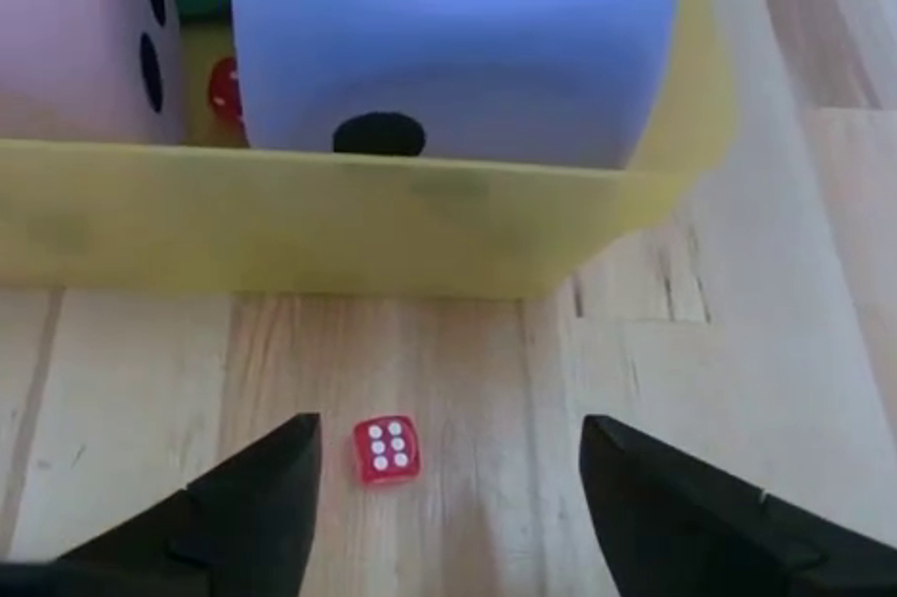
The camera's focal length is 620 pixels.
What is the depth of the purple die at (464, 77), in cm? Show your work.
Real size ≈ 7.5 cm
Edges: (239, 77), (663, 77)
Apparent size = 663 - 239 = 424 px
Depth = focal length * real size / apparent size = 620 * 7.5 / 424 = 11.0 cm
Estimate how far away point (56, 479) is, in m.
0.14
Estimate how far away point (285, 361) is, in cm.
15.9
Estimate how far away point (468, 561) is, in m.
0.14
